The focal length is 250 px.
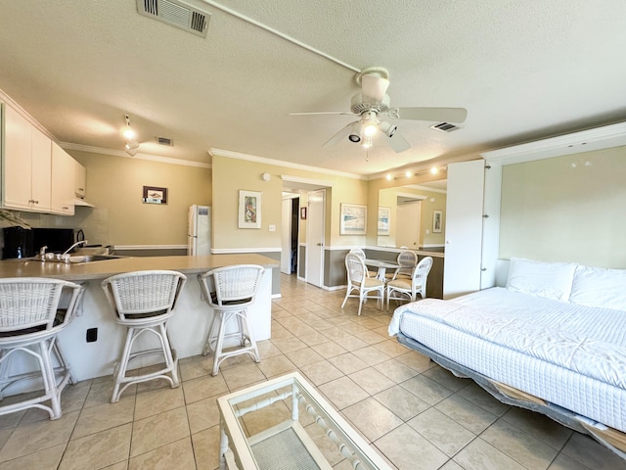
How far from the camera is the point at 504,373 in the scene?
1.60 metres

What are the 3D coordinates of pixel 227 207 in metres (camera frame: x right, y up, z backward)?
(-1.38, 0.45, -4.05)

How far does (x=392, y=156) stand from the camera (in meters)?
3.96

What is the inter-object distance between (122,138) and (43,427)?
3.21 meters

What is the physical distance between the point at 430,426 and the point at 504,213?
117 inches

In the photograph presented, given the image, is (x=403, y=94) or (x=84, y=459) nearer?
(x=84, y=459)

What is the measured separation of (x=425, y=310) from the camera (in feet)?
6.99

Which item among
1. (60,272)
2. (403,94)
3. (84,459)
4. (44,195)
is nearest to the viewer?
(84,459)

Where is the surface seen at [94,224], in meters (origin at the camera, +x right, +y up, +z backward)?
(-3.42, 0.16, -3.94)

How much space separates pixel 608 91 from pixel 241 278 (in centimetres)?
339

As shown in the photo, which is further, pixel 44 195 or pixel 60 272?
pixel 44 195

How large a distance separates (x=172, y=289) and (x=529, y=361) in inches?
96.0

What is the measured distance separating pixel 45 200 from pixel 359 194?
4.83m

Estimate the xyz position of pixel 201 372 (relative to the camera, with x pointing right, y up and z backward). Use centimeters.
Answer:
(-97, -120, -220)

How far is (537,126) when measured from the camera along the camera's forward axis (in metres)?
2.75

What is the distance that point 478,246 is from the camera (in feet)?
10.5

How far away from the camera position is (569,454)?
57.6 inches

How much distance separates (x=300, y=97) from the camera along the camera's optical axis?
2207mm

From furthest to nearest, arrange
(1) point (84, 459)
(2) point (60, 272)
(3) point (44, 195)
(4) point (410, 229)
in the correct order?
(4) point (410, 229), (3) point (44, 195), (2) point (60, 272), (1) point (84, 459)

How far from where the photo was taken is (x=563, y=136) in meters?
2.62

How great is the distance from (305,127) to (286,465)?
2.88 meters

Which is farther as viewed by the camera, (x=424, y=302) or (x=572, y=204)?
(x=572, y=204)

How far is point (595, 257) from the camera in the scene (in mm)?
2762
